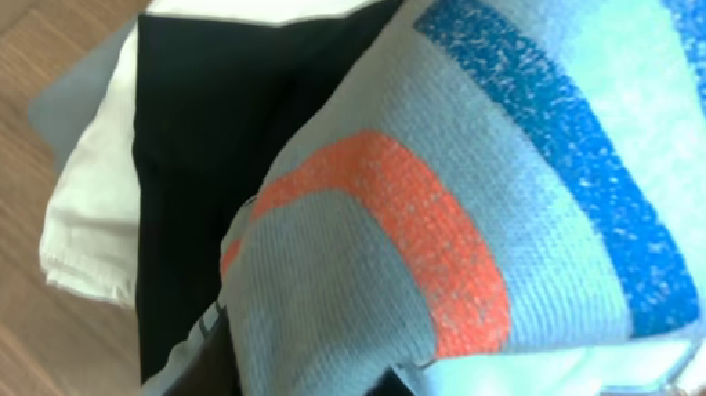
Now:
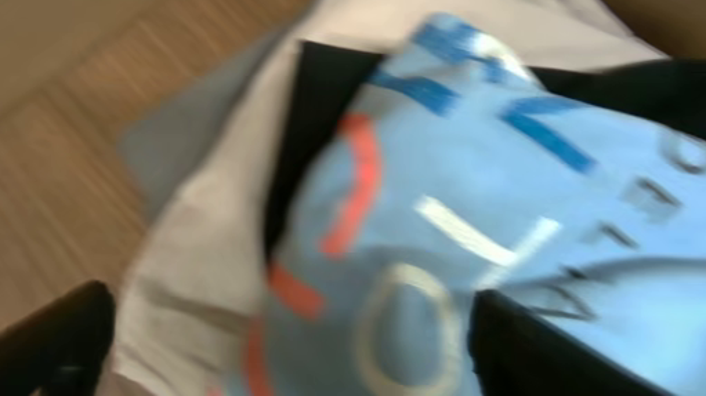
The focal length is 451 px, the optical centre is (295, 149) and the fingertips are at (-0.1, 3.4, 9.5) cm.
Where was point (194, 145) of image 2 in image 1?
[88, 106]
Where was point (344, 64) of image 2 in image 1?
[177, 30]
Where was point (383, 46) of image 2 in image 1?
[212, 12]
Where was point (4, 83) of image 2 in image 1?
out of view
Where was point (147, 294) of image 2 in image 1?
[62, 219]
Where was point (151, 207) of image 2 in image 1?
[60, 161]
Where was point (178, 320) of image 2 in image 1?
[88, 234]
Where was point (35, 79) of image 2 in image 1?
out of view
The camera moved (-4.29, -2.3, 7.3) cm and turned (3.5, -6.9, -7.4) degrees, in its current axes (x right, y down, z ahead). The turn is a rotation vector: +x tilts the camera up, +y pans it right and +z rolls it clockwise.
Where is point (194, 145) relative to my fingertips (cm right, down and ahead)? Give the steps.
In image 1: (88, 106)
Lens distortion: small
Corrected for the turn = (88, 106) rotated by (-3.5, 6.9, 7.4) degrees = (156, 113)
Shift in x = 156 - 194 = -38 px
Pixels from centre = 156 - 295 = -139 px
Depth = (focal length * move right - pixels from centre * move ahead) / shift = (451 * (-4.29) - (-139) * 7.3) / (-38) = (-1934.79 - (-1014.7)) / (-38) = -920.09 / (-38) = 24.2 cm
Right of the camera = (x - centre x) * depth / focal length = (194 - 295) * 24.2 / 451 = -5.4 cm
Down from the camera = (y - centre y) * depth / focal length = (145 - 149) * 24.2 / 451 = -0.2 cm
Offset = (right, down, depth) - fingertips = (-5.4, -0.2, 24.2) - (-0.1, 3.4, 9.5) = (-5.3, -3.6, 14.7) cm
Between the fingers? no
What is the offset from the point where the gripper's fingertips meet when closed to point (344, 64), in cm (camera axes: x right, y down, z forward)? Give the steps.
In image 1: (177, 30)
Lens distortion: small
Corrected for the turn = (177, 30) rotated by (-3.5, 6.9, 7.4) degrees = (249, 51)
Shift in x = 249 - 344 = -95 px
Pixels from centre = 249 - 295 = -46 px
Depth = (focal length * move right - pixels from centre * move ahead) / shift = (451 * (-4.29) - (-46) * 7.3) / (-95) = (-1934.79 - (-335.8)) / (-95) = -1598.99 / (-95) = 16.8 cm
Right of the camera = (x - centre x) * depth / focal length = (344 - 295) * 16.8 / 451 = 1.8 cm
Down from the camera = (y - centre y) * depth / focal length = (64 - 149) * 16.8 / 451 = -3.2 cm
Offset = (right, down, depth) - fingertips = (1.8, -3.2, 16.8) - (-0.1, 3.4, 9.5) = (1.9, -6.6, 7.3) cm
Between the fingers? no
